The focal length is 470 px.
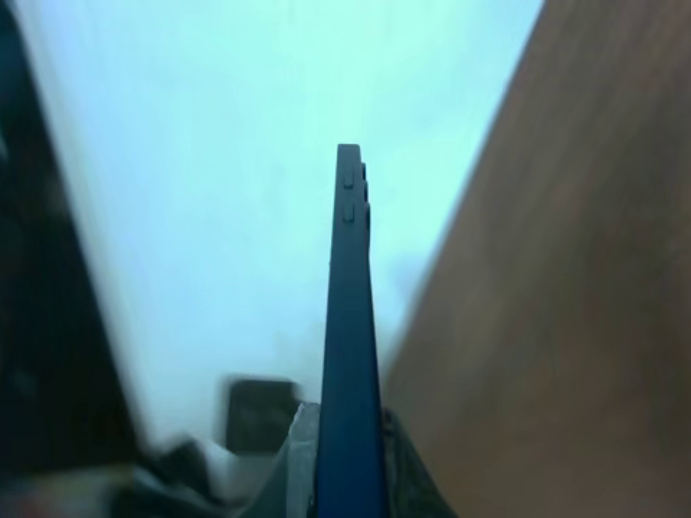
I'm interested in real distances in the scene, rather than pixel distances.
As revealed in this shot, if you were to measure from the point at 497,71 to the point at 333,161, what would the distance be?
0.554 ft

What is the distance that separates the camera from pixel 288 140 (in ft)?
1.378

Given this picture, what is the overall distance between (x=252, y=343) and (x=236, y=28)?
41.1cm

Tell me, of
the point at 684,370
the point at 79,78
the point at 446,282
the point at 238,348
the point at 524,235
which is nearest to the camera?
the point at 684,370

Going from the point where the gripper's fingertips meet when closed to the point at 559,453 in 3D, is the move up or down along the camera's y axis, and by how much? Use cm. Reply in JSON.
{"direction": "down", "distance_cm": 11.6}

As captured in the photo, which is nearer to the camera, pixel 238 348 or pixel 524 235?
pixel 524 235

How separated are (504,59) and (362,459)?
1.364ft

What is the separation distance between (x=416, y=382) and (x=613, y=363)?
1.076 feet

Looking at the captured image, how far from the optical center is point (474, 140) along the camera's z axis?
1.508ft

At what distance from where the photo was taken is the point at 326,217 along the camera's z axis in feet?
1.628

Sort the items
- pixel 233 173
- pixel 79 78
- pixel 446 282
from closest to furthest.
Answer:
pixel 79 78 → pixel 233 173 → pixel 446 282

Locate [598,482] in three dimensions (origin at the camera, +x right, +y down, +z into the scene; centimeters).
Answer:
(17.6, 15.6, 31.8)

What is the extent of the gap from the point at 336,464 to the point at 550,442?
36.0cm

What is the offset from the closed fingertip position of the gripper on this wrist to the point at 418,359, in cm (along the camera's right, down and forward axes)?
(9.2, 9.5, 50.9)

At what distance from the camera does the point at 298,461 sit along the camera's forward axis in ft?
0.223

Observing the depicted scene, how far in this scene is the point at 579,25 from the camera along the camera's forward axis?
334 mm

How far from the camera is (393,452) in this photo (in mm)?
70

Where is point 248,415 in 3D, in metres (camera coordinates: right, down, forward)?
(-0.058, 0.093, 0.281)

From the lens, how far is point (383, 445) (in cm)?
7.3

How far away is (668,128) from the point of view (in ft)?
0.876

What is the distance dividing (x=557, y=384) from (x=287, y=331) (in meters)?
0.368

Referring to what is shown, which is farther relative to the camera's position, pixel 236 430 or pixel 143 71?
pixel 143 71

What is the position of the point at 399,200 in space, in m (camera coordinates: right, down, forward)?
(0.058, -0.063, 0.500)

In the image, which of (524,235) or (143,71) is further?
(524,235)

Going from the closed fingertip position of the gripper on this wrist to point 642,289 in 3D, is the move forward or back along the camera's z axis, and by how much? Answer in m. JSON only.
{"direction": "forward", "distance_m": 0.189}

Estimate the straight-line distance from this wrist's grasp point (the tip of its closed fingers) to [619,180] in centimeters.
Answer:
28.6

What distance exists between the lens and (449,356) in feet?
1.716
